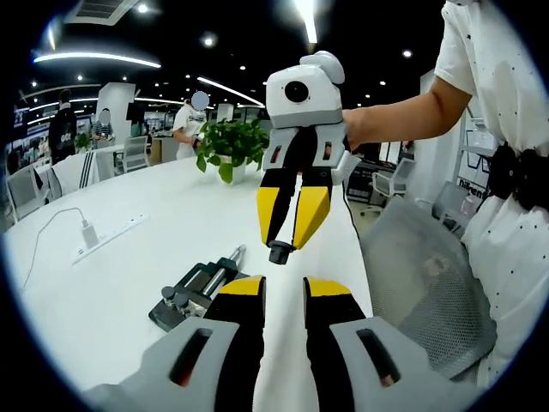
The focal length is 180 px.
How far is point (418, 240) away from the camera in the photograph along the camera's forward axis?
0.903 feet

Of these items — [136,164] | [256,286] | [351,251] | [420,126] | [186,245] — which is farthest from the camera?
[136,164]

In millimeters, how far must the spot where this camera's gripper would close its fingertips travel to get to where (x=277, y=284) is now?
197

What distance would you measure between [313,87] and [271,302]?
0.949 ft

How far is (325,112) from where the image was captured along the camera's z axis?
0.516ft

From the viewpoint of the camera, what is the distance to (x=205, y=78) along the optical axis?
4.361 metres

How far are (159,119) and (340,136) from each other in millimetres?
6916

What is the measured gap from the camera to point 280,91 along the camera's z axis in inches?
5.89

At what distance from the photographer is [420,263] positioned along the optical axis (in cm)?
24.0

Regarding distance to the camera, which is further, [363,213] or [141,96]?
[141,96]

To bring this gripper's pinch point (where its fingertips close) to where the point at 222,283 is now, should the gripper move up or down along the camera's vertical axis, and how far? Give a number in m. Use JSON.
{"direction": "down", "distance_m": 0.069}

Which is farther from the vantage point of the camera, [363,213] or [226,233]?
[363,213]

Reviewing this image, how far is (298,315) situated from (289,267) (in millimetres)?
115

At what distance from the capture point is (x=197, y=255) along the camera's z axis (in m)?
0.328

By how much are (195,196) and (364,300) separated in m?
0.608

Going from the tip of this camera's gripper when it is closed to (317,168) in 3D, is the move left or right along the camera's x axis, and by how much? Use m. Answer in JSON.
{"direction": "right", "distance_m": 0.026}

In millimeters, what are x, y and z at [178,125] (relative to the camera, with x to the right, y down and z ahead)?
(-961, -698, 1408)

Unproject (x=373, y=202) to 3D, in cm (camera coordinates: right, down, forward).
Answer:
(161.2, 3.6, 287.6)

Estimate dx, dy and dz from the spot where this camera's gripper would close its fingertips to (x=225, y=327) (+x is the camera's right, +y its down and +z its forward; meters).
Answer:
(-0.026, -0.008, -0.059)

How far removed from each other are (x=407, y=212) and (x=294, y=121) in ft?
1.113

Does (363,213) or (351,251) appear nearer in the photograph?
(351,251)

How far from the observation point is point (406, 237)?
30.7cm

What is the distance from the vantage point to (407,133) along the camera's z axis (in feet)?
0.725

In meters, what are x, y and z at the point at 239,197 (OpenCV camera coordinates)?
(-0.151, -0.008, 0.651)

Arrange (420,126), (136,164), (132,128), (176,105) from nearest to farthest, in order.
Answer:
(420,126)
(136,164)
(132,128)
(176,105)

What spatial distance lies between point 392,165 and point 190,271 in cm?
337.2

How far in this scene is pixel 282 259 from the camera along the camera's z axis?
120mm
